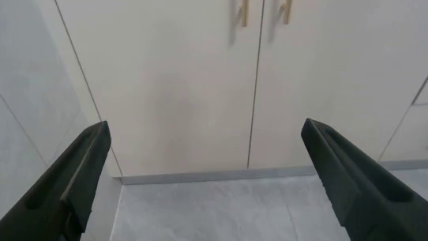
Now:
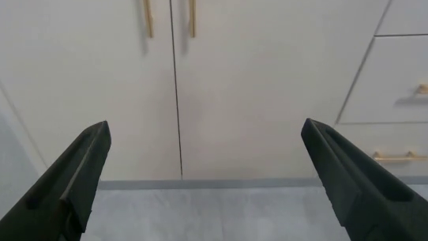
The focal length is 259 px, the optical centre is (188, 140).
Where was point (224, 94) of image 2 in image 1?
[301, 80]
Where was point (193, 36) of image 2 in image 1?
[285, 23]
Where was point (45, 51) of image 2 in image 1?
[135, 45]
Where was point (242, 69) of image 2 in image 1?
[322, 54]
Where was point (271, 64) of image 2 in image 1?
[351, 47]
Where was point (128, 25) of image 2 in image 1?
[221, 15]
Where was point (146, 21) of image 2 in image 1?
[240, 10]
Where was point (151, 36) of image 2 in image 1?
[244, 25]
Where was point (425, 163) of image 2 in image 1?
out of view
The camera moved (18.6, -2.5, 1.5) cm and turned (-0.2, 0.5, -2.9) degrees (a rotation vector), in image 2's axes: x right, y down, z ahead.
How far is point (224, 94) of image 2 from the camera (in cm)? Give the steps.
Match in image 1: (301, 80)
Lens distortion: small
Without the rotation = (301, 80) rotated by (0.2, -0.5, 2.9) degrees = (301, 85)
Disparity in x = 301 - 224 = 77 px
Pixels from centre = 301 - 188 = 113 px
Depth = (focal length * move right - pixels from centre * move ahead) / disparity = (259 * 18.6 - 113 * 1.5) / 77 = (4817.4 - 169.5) / 77 = 4647.9 / 77 = 60.4 cm
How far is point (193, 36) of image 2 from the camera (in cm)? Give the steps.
Match in image 1: (285, 23)
Lens distortion: small
Without the rotation = (285, 23) rotated by (0.2, -0.5, 2.9) degrees = (288, 27)
Disparity in x = 288 - 193 = 95 px
Pixels from centre = 288 - 188 = 100 px
Depth = (focal length * move right - pixels from centre * move ahead) / disparity = (259 * 18.6 - 100 * 1.5) / 95 = (4817.4 - 150) / 95 = 4667.4 / 95 = 49.1 cm
